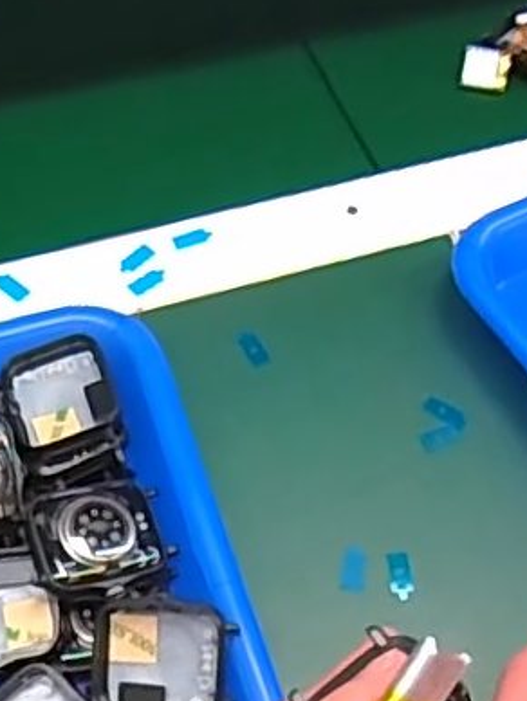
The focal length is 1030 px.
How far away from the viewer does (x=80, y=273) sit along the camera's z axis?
429mm

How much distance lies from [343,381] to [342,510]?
0.054 metres

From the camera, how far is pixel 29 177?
64.9 cm

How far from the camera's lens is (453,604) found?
1.154 ft

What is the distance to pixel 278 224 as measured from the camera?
44.8cm

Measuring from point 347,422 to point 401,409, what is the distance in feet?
0.073

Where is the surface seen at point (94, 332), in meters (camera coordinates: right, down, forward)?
(-0.061, -0.006, 0.374)

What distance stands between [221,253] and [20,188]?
263 mm

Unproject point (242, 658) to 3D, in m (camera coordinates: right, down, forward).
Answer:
(-0.006, 0.096, 0.312)

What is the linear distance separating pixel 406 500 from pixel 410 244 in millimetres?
117

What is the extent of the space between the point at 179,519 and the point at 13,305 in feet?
0.425

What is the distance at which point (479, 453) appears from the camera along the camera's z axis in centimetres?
38.7

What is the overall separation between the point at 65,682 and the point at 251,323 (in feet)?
0.530

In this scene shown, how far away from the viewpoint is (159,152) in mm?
610

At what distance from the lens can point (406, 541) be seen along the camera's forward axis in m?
0.366

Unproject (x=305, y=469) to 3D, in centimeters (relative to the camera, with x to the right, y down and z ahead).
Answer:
(1.6, 4.5, 38.5)

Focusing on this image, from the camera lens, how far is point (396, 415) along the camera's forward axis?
39.5 centimetres

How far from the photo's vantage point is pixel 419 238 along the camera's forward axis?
0.440 meters
